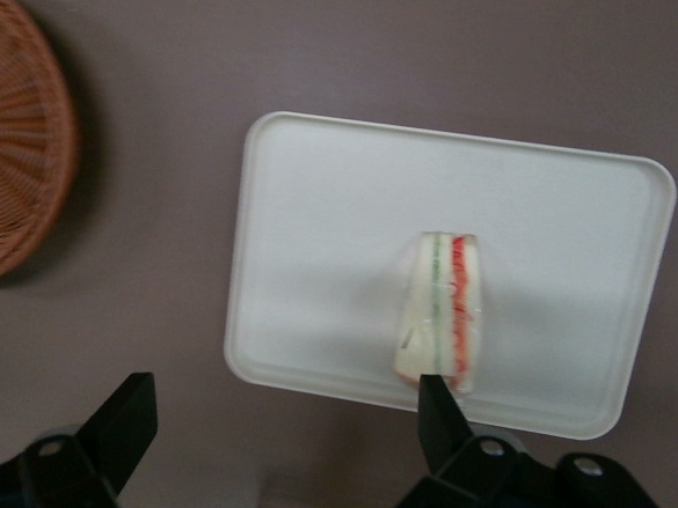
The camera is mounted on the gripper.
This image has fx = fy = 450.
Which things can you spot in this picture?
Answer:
There is a white tray, a wrapped white item with green and red stripes, part of a brown wicker basket, and black gripper fingers.
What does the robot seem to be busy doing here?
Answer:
Picking up or placing a wrapped item
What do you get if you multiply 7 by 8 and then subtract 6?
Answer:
You get 50.
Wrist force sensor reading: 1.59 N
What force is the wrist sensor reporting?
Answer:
1.59 N
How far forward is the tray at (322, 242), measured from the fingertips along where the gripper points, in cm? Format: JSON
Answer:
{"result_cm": 27.1}
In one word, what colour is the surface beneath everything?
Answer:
Brown
